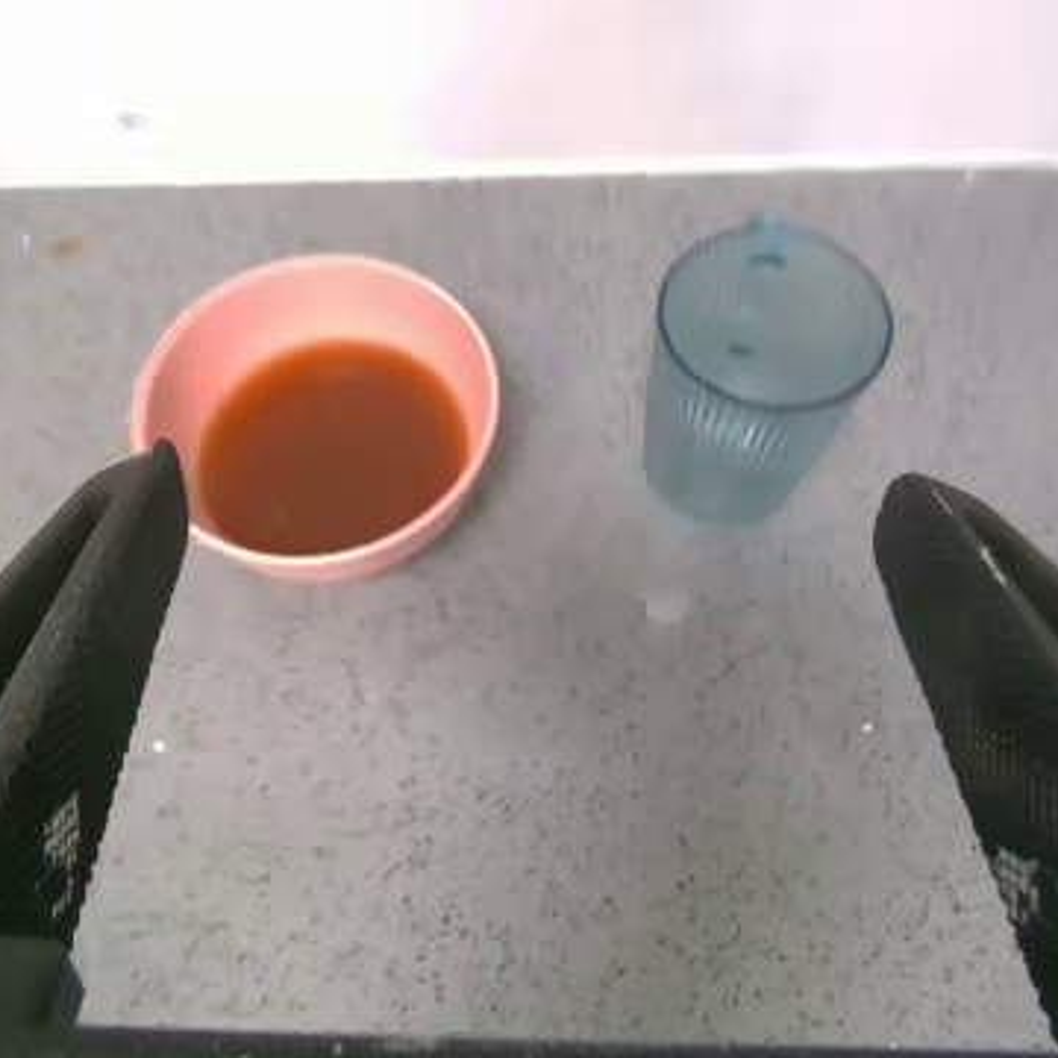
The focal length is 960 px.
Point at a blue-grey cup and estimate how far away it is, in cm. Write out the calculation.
Pixel: (774, 327)
Edges: (655, 490), (829, 242)
Span in pixels = sqrt((829 - 655)**2 + (490 - 242)**2) = 303 px
Real span ~ 12.3 cm
Distance = focal length * real span / span in pixels = 960 * 12.3 / 303 = 39.0 cm
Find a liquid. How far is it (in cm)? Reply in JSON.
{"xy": [336, 445], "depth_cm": 43.8}
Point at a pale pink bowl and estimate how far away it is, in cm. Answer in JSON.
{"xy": [336, 295], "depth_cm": 42.9}
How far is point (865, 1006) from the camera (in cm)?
34.4
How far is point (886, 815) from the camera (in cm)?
37.2
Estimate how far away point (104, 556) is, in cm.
9.9
